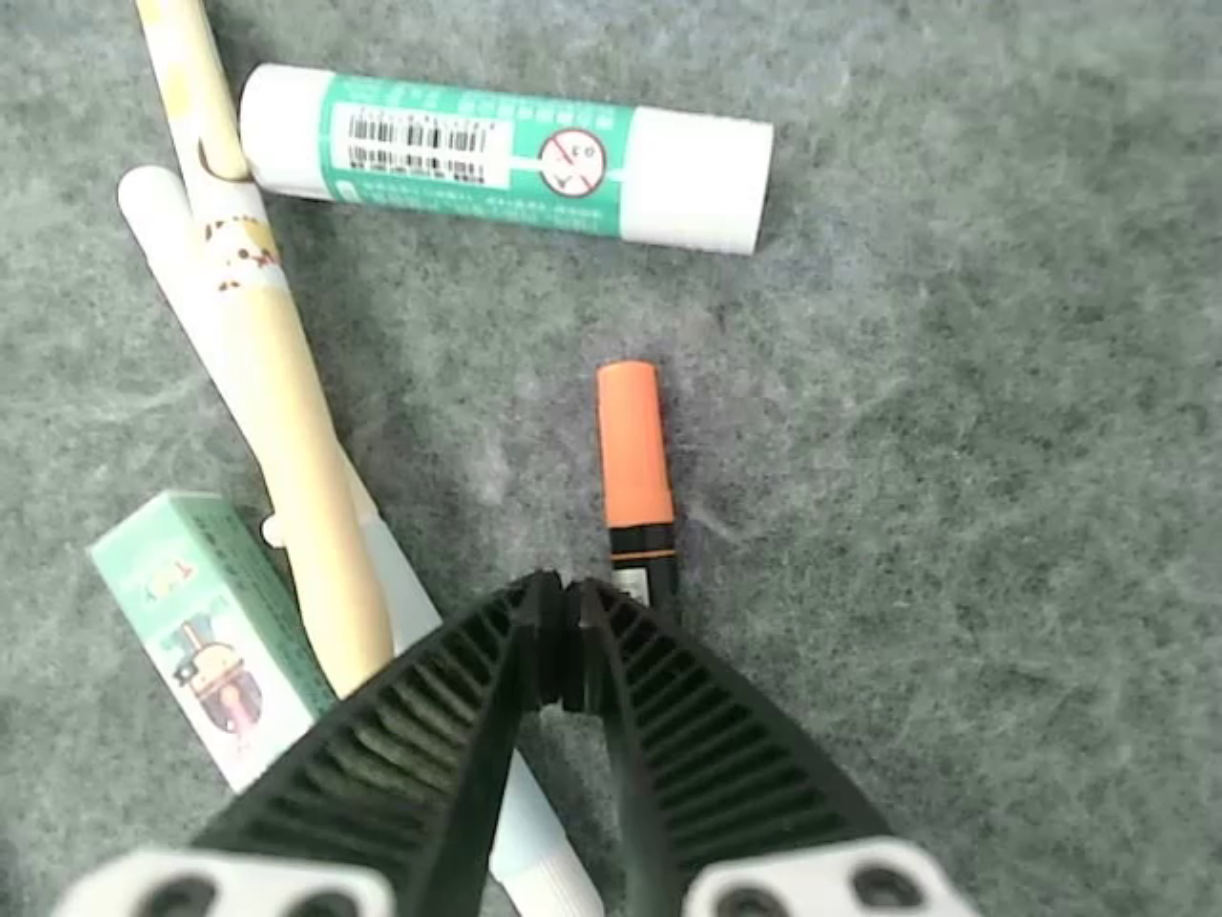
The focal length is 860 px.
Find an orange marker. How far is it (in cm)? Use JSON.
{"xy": [634, 478], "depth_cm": 14.0}
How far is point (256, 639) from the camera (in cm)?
13.4
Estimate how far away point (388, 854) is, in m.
0.081
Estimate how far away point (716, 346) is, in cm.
14.1
